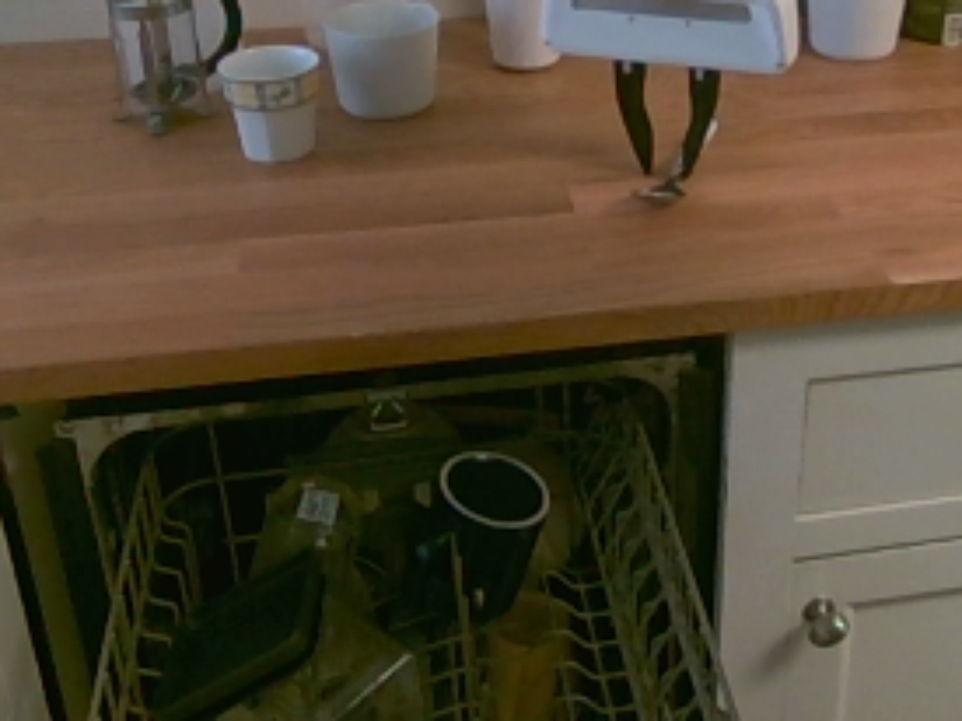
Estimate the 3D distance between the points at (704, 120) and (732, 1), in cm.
10.3
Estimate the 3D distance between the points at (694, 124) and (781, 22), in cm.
11.7
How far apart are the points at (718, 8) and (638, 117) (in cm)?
11.9
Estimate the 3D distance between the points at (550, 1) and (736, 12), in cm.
14.8
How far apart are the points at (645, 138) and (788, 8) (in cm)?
16.9
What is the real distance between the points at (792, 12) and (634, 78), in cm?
13.6
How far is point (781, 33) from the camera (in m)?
1.02
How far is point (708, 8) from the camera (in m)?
1.04
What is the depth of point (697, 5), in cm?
103.8
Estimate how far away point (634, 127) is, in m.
1.11
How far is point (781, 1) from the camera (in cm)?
101.1
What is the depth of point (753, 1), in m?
1.02
